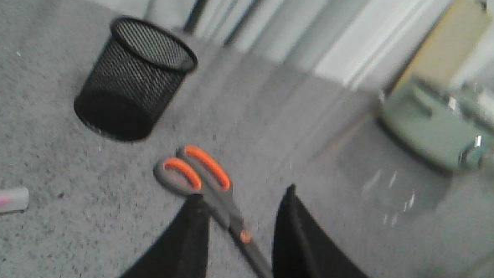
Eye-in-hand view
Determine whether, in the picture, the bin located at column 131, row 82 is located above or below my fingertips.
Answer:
Above
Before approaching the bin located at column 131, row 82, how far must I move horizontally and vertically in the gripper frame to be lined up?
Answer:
100 mm left and 40 mm down
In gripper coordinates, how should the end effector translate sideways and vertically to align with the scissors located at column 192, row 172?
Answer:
47 mm left and 133 mm down
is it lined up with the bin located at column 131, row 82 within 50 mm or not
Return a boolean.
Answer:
False
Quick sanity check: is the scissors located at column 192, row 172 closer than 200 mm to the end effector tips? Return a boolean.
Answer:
False
